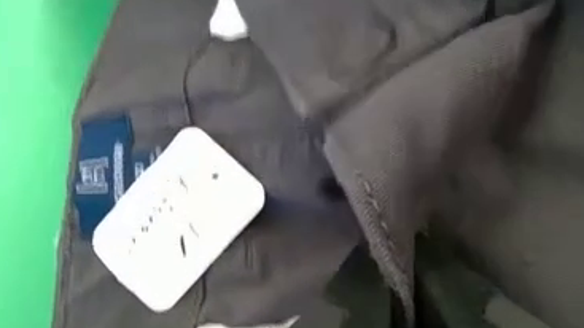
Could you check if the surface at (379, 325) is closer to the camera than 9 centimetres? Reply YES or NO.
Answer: YES
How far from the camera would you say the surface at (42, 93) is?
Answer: 21.3 centimetres
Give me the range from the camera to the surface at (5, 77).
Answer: 21.8 centimetres
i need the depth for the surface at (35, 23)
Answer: 23.0 centimetres
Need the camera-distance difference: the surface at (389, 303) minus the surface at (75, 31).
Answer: -15.4 centimetres
